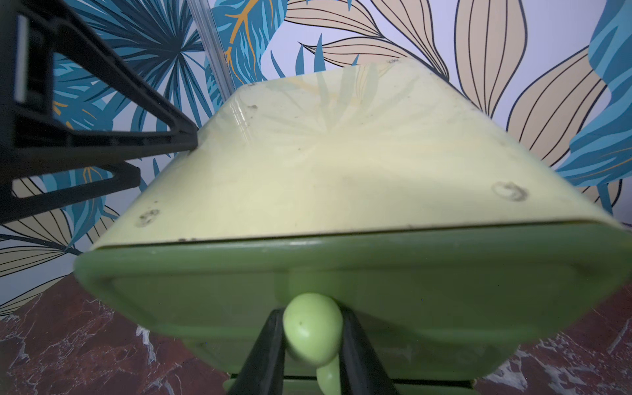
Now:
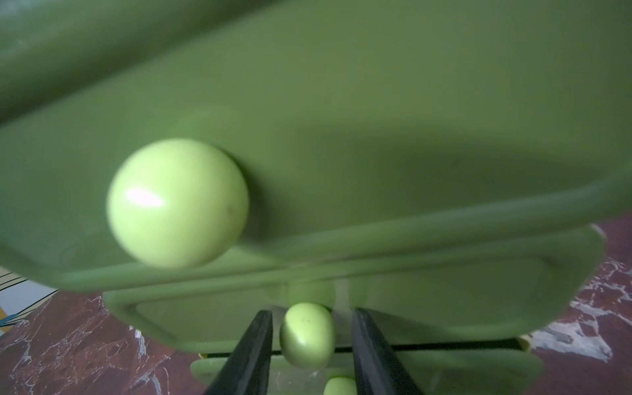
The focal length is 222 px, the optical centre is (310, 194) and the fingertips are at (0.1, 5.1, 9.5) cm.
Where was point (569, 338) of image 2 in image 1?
[501, 372]
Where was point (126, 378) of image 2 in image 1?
[138, 382]
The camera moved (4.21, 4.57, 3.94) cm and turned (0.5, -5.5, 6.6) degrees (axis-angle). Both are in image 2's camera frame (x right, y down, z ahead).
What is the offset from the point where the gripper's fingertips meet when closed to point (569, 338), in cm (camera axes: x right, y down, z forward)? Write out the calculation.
Same point in image 1: (501, 372)
Lens distortion: small, but non-square pixels can throw off triangulation
Depth by eye ≈ 15.1 cm
Right of the camera ≈ 17.6 cm
Down from the camera ≈ 9.1 cm
Offset = (right, down, depth) − fingertips = (17.6, 9.1, 15.1) − (0.1, 5.1, 9.5) = (17.5, 4.0, 5.6) cm
Between the fingers? no
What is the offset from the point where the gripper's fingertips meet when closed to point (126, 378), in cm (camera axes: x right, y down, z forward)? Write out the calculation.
Same point in image 1: (138, 382)
Lens distortion: small
Corrected for the turn = (138, 382) rotated by (-0.5, 5.5, -6.6) degrees = (190, 390)
Shift in x = 190 − 126 = 64 px
Pixels from centre = 190 − 310 = -120 px
Depth = (focal length × move right − pixels from centre × move ahead) / shift = (222 × 4.21 − (-120) × 3.94) / 64 = (934.62 − (-472.8)) / 64 = 1407.42 / 64 = 22.0 cm
Right of the camera ≈ -18.3 cm
Down from the camera ≈ 17.1 cm
Offset = (right, down, depth) − fingertips = (-18.3, 17.1, 22.0) − (0.1, 5.1, 9.5) = (-18.4, 12.0, 12.5) cm
Between the fingers? no
